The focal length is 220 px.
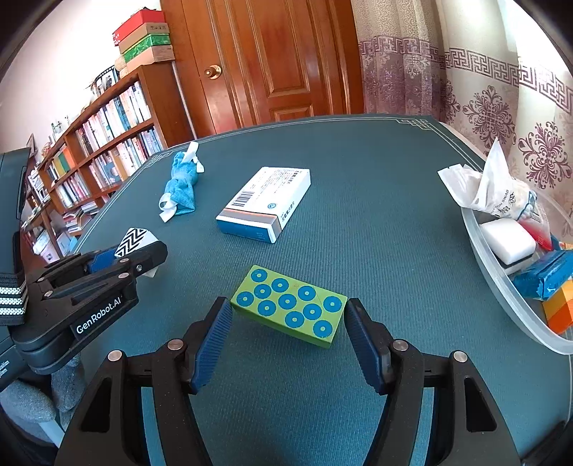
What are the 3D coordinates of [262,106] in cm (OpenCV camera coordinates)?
(-11.4, -61.5, 85.4)

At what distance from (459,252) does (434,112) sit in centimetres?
46.2

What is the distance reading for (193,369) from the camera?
0.064m

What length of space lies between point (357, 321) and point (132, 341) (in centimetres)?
19.1

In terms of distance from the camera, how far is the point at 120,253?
0.471 ft

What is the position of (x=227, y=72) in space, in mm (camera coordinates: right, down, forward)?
(-267, -755, 738)

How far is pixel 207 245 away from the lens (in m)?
0.218

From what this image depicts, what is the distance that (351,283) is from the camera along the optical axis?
0.160 meters

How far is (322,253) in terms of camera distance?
0.606 feet

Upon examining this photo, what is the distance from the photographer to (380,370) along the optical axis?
0.212ft

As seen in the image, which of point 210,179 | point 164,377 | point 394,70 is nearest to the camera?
point 164,377

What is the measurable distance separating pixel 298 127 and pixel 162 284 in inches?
15.20

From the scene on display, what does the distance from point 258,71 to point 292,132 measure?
639 millimetres

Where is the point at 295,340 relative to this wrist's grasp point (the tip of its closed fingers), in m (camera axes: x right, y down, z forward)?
(0.004, 0.029, 0.008)

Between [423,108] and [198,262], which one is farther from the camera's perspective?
[423,108]

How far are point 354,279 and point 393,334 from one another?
5.3 centimetres

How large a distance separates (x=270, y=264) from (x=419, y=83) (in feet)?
1.797

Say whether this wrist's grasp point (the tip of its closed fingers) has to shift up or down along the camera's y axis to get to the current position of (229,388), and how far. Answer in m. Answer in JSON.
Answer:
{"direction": "down", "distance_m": 0.060}

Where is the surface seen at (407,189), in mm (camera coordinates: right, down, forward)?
(139, -62, 223)

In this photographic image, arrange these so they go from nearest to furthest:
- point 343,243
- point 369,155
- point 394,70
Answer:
point 343,243 → point 369,155 → point 394,70

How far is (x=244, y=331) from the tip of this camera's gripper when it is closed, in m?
0.046

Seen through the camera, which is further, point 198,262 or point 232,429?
point 198,262

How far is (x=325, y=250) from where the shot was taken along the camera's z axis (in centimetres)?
18.6

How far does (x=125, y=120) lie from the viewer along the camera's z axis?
0.759m

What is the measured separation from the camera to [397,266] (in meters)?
0.160

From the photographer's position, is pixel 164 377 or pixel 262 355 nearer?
pixel 164 377

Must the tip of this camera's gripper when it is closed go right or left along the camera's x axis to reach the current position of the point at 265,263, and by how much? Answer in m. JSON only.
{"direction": "left", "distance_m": 0.020}
